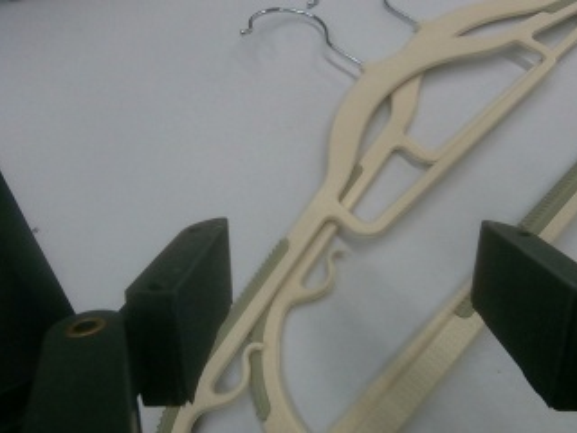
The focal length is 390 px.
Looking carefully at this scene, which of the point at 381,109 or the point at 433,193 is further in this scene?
the point at 381,109

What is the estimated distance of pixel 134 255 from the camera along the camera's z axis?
19.1 cm

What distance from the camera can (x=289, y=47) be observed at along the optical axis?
0.790 feet

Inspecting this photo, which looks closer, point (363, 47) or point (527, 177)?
point (527, 177)

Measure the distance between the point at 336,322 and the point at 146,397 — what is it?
0.103 m

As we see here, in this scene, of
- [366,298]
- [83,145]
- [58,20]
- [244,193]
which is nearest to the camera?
[366,298]

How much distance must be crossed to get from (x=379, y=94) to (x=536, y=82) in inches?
3.45

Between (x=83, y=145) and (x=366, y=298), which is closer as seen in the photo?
(x=366, y=298)

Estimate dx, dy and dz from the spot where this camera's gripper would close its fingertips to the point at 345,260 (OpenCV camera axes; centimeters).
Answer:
(0.9, 1.3, 6.5)

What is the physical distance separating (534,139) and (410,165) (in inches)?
2.60

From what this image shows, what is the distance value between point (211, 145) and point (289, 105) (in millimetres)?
48

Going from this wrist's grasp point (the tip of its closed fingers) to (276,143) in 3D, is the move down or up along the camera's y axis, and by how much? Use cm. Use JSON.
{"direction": "up", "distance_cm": 4.5}

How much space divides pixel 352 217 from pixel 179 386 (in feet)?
0.404

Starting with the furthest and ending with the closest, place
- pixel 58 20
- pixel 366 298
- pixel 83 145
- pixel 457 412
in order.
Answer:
pixel 58 20 > pixel 83 145 > pixel 366 298 > pixel 457 412

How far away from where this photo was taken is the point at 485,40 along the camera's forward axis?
22.0cm

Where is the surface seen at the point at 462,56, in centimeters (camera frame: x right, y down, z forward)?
(10.0, -9.2, 21.7)

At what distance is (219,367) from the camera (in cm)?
15.7

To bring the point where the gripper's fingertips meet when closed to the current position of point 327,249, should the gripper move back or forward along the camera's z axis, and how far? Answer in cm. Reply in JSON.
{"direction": "forward", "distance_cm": 6.7}

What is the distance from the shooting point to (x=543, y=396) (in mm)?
70

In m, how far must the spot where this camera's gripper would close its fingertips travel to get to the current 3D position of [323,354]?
0.070

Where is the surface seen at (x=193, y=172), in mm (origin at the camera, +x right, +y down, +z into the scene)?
(-49, -23, 208)

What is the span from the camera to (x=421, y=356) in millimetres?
153

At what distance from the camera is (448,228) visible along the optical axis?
17.7 centimetres

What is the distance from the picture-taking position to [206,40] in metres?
0.252

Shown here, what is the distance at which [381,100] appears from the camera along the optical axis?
0.211 m

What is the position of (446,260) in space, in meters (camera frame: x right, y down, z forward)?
(0.071, 0.020, 0.170)

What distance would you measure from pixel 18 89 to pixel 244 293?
0.654 feet
